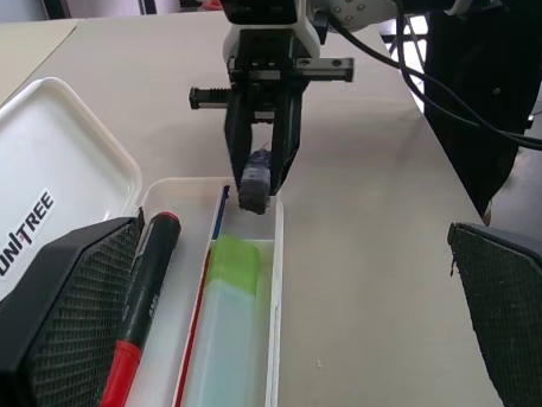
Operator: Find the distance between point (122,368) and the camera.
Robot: ~8.0 in
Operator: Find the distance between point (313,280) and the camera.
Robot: ~10.2 in
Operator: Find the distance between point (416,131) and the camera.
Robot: ~15.1 in
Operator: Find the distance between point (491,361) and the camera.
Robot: ~3.4 in
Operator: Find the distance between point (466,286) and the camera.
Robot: ~3.8 in
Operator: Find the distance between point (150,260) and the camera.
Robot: ~9.8 in
